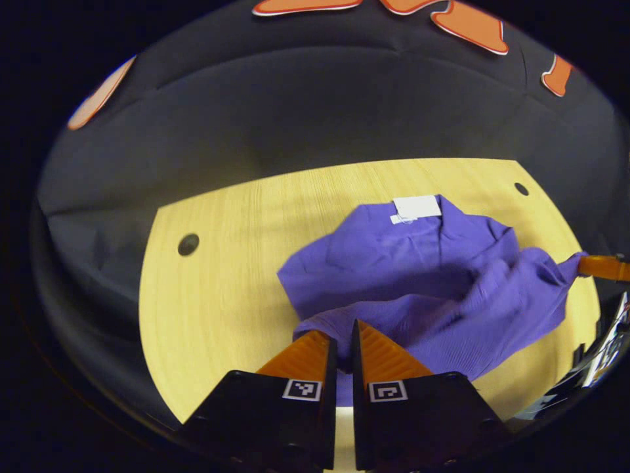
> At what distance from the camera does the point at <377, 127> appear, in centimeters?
30.2 cm
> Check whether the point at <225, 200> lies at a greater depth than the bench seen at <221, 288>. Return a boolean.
true
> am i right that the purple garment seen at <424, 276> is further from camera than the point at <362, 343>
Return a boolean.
true
